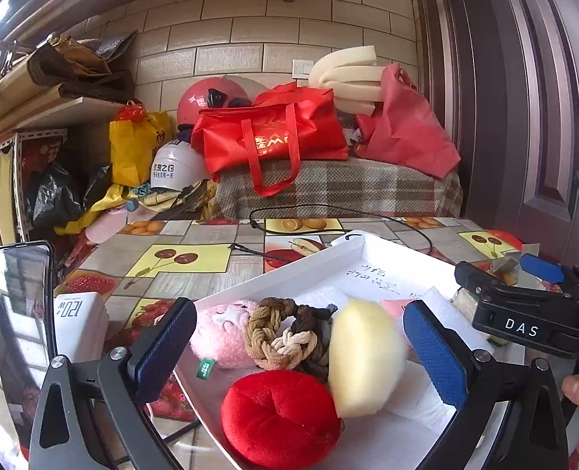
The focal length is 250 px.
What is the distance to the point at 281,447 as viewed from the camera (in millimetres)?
85

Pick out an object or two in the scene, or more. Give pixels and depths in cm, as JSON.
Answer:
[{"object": "yellow sponge", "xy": [364, 358], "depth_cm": 10.7}, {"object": "white tray", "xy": [315, 269], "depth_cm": 29.0}]

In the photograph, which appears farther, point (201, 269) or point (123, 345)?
point (201, 269)

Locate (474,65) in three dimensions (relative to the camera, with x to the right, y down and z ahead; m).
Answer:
(0.590, -0.552, 0.496)

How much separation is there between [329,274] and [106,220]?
0.727m

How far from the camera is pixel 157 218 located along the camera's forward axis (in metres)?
0.632

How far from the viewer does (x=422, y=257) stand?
0.952ft

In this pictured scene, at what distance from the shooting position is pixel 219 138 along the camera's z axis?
1.890ft

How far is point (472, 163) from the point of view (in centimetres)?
61.4

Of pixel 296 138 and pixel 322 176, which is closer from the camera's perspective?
pixel 296 138

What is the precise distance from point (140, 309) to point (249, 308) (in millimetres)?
151

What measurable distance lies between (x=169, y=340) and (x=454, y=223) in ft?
2.104

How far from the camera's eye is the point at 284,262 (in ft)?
1.230

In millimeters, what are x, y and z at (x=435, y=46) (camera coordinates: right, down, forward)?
(542, -713, 620)

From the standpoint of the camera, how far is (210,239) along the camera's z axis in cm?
44.2

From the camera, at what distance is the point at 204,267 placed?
0.348 metres

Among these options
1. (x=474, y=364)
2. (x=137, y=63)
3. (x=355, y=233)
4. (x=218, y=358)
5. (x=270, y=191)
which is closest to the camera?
(x=474, y=364)

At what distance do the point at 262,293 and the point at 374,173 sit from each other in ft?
1.681
